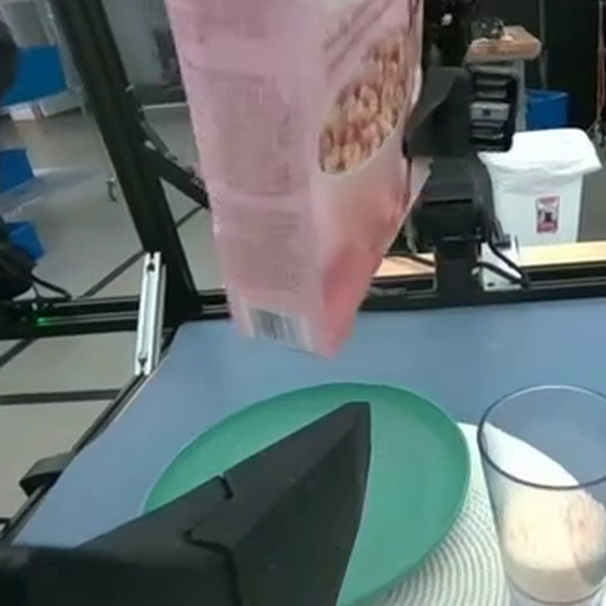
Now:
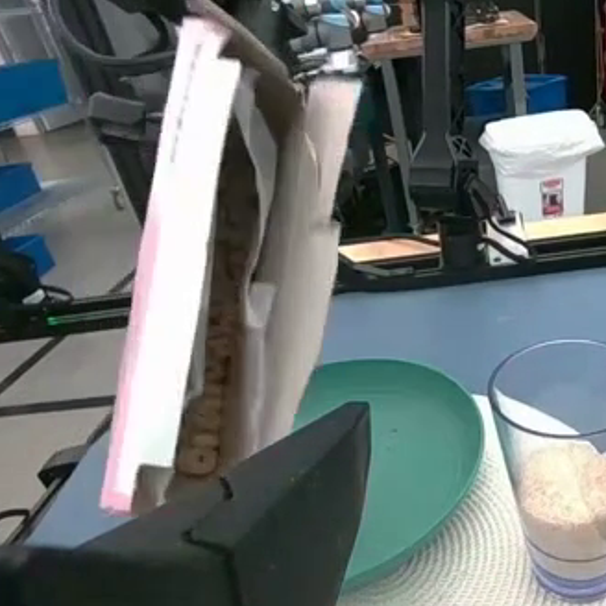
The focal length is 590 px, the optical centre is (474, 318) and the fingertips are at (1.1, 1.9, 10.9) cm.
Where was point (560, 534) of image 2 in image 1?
[541, 578]
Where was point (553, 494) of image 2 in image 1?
[535, 537]
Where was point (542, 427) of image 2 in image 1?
[527, 475]
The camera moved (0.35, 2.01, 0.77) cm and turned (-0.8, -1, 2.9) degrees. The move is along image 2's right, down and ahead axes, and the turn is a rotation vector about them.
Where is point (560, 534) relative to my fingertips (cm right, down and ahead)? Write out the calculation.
Match in image 1: (541, 578)
Lens distortion: small
Corrected for the turn = (541, 578) rotated by (0.8, 1, -2.9) degrees = (564, 565)
Disparity in y = 565 - 534 = 31 px
Pixels from centre = 565 - 318 = 247 px
Depth = (focal length · move down - pixels from centre · move ahead) / disparity = (590 · 2.01 - 247 · 0.77) / 31 = (1185.9 - 190.19) / 31 = 995.71 / 31 = 32.1 cm
Right of the camera = (x - centre x) · depth / focal length = (560 - 474) · 32.1 / 590 = 4.7 cm
Down from the camera = (y - centre y) · depth / focal length = (534 - 318) · 32.1 / 590 = 11.8 cm
Offset = (right, down, depth) - fingertips = (4.7, 11.8, 32.1) - (1.1, 1.9, 10.9) = (3.6, 9.9, 21.2) cm
Between the fingers? no
